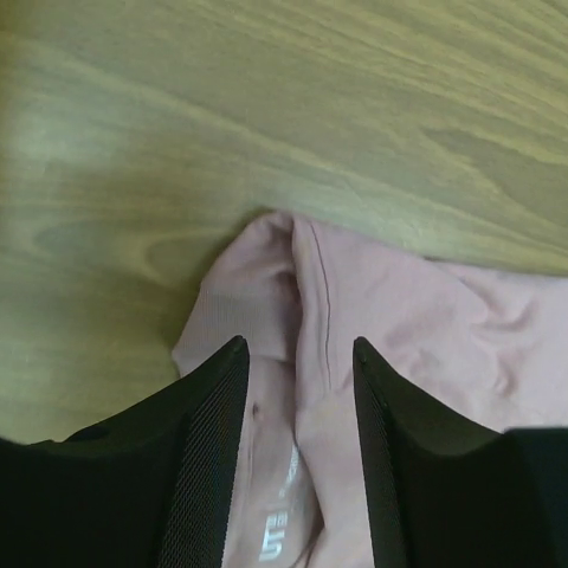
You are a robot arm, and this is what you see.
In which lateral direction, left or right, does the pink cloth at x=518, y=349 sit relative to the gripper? Right
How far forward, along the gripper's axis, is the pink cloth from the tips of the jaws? 5.3 centimeters
